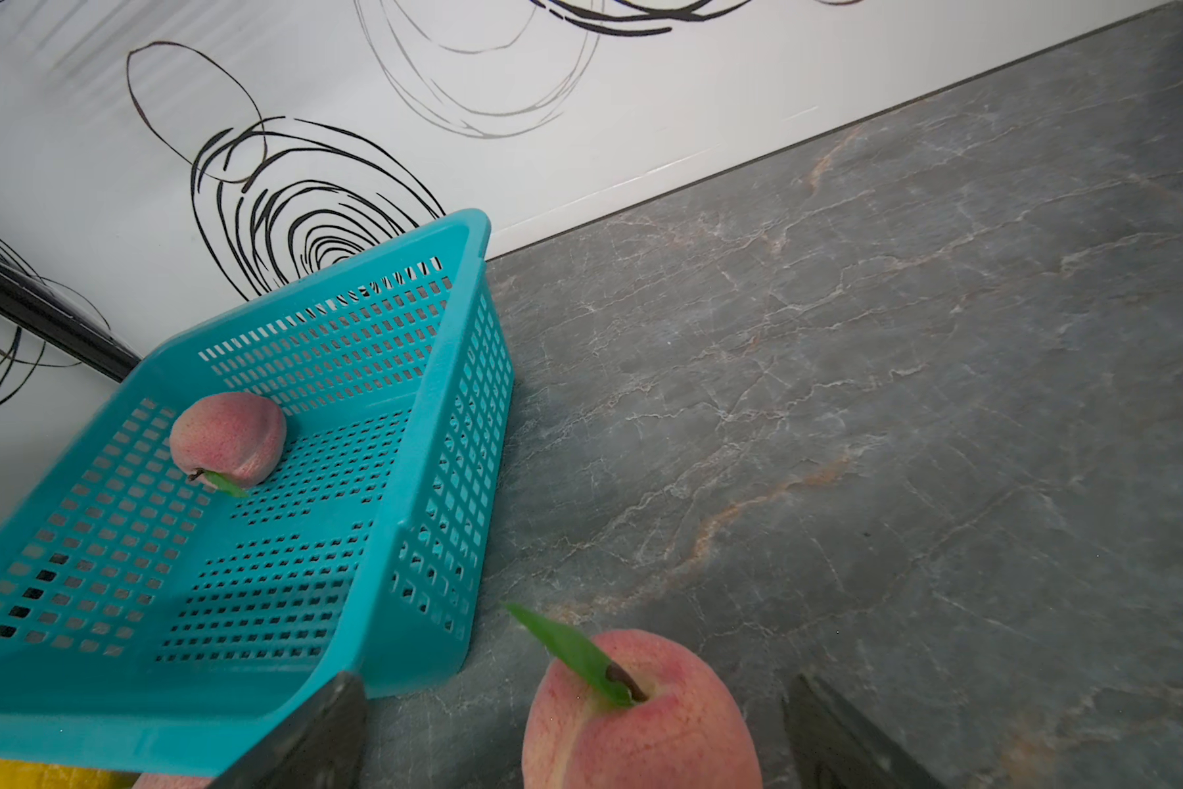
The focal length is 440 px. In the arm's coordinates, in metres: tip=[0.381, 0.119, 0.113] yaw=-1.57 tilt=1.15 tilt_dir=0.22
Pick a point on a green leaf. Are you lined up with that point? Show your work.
Green leaf: pixel (583, 659)
Where the gripper would land if it went straight down: (659, 676)
Error right in the image ≈ -0.019 m
Error up in the image ≈ 0.003 m
Image right, in the arm's axes = (cos(yaw), sin(yaw)) = (cos(-1.57), sin(-1.57)) = (0.001, -1.000)
Image up, in the arm's axes = (-sin(yaw), cos(yaw)) = (1.000, 0.001)
Move = error right × image right + error up × image up = -0.019 × (0.001, -1.000) + 0.003 × (1.000, 0.001) = (0.003, 0.019) m
Goal = tip + move = (0.381, 0.119) + (0.003, 0.019) = (0.384, 0.138) m
Length of the move = √(0.003² + 0.019²) = 0.019 m
Lined up (within 0.02 m)? 0.019 < 0.02, so yes
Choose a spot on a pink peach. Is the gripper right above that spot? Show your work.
Pink peach: pixel (679, 741)
Where the gripper would land if it went straight down: (659, 676)
Error right in the image ≈ 0.007 m
Error up in the image ≈ -0.016 m
Image right, in the arm's axes = (cos(yaw), sin(yaw)) = (cos(-1.57), sin(-1.57)) = (0.001, -1.000)
Image up, in the arm's axes = (-sin(yaw), cos(yaw)) = (1.000, 0.001)
Move = error right × image right + error up × image up = 0.007 × (0.001, -1.000) + (-0.016) × (1.000, 0.001) = (-0.016, -0.007) m
Goal = tip + move = (0.381, 0.119) + (-0.016, -0.007) = (0.365, 0.112) m
Length of the move = √((-0.016)² + (-0.007)²) = 0.017 m
Lined up (within 0.02 m)? 0.017 < 0.02, so yes
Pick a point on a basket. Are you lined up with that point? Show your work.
Basket: pixel (162, 609)
Where the gripper would land if it went straight down: (659, 676)
Error right in the image ≈ -0.391 m
Error up in the image ≈ 0.054 m
Image right, in the arm's axes = (cos(yaw), sin(yaw)) = (cos(-1.57), sin(-1.57)) = (0.001, -1.000)
Image up, in the arm's axes = (-sin(yaw), cos(yaw)) = (1.000, 0.001)
Move = error right × image right + error up × image up = -0.391 × (0.001, -1.000) + 0.054 × (1.000, 0.001) = (0.054, 0.391) m
Goal = tip + move = (0.381, 0.119) + (0.054, 0.391) = (0.435, 0.510) m
Length of the move = √(0.054² + 0.391²) = 0.395 m
Lined up (within 0.02 m)? 0.395 ≥ 0.02, so no
